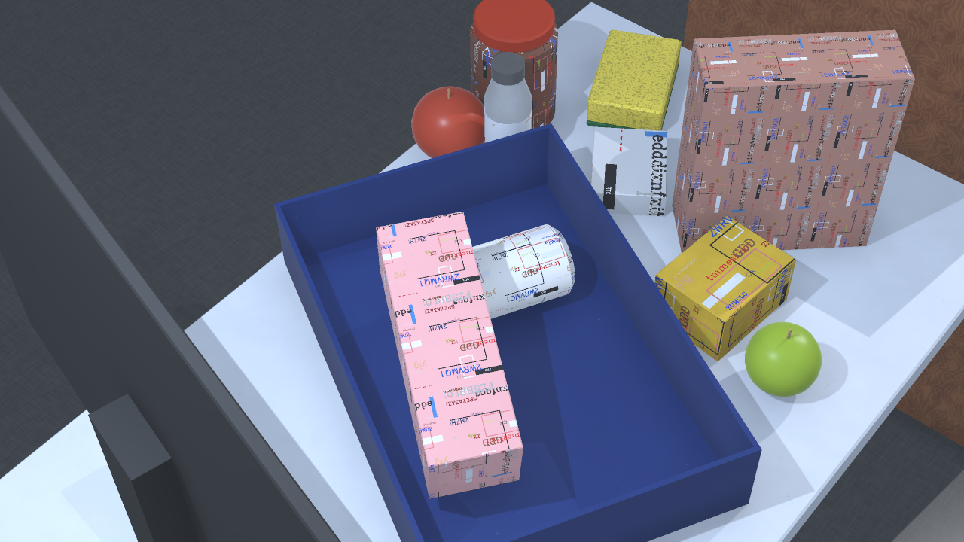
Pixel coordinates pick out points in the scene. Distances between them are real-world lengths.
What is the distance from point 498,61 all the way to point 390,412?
326mm

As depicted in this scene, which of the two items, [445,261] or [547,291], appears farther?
[547,291]

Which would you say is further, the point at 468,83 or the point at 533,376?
the point at 468,83

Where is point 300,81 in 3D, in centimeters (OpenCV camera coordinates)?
(-31.1, -32.5, 237.5)

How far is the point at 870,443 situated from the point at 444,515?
0.982 meters

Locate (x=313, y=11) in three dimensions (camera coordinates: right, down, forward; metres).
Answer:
(-0.304, -0.469, 2.500)

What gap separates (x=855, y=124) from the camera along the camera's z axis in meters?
1.129

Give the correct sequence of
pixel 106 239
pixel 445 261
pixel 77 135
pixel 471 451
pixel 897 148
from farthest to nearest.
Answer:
pixel 77 135 > pixel 897 148 > pixel 445 261 > pixel 471 451 > pixel 106 239

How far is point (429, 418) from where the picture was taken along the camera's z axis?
1.006 metres

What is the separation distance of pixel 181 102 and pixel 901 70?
4.949 feet

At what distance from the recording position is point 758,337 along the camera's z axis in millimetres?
1117

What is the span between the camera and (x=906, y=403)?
188.9 centimetres

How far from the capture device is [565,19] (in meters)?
2.475

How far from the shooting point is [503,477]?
41.15 inches

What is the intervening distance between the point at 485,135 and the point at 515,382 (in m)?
0.253

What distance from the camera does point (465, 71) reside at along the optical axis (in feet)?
7.827

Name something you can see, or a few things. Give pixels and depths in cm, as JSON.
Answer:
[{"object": "box", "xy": [725, 285], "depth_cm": 114.6}]

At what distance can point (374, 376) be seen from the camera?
45.36 inches
